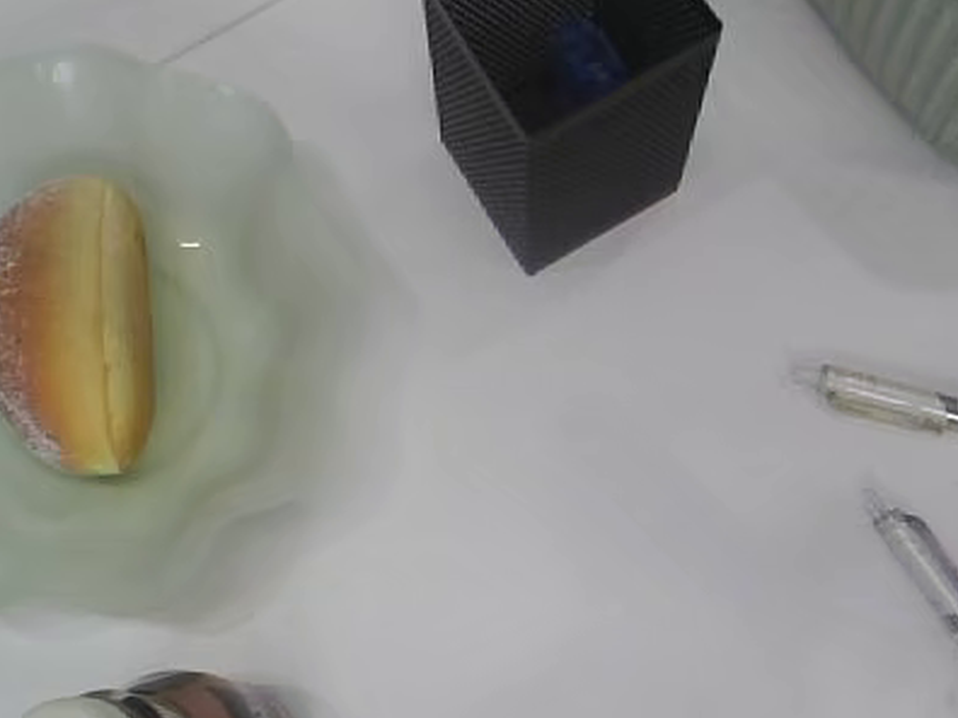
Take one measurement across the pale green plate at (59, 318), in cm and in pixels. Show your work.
Actual size ~ 20.7 cm
Opposite edges: (51, 55), (68, 608)
Size in pixels = sqrt((68 - 51)**2 + (608 - 55)**2) = 553 px
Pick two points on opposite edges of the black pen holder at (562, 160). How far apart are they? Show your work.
Actual size ~ 9.7 cm
Opposite edges: (441, 129), (693, 129)
Size in pixels = 693 - 441 = 252 px
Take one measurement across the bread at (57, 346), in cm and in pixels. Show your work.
Actual size ~ 10.6 cm
Opposite edges: (51, 185), (62, 470)
Size in pixels = sqrt((62 - 51)**2 + (470 - 185)**2) = 285 px
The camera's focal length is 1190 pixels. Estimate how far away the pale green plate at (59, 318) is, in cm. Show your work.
Depth = focal length * actual size / size in pixels = 1190 * 20.7 / 553 = 44.5 cm
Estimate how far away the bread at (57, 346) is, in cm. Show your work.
Depth = focal length * actual size / size in pixels = 1190 * 10.6 / 285 = 44.3 cm
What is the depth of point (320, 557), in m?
0.46
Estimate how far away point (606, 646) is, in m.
0.44
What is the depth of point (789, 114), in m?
0.48
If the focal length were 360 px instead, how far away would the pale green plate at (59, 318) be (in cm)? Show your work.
Depth = focal length * actual size / size in pixels = 360 * 20.7 / 553 = 13.5 cm
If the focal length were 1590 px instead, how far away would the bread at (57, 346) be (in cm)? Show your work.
Depth = focal length * actual size / size in pixels = 1590 * 10.6 / 285 = 59.1 cm
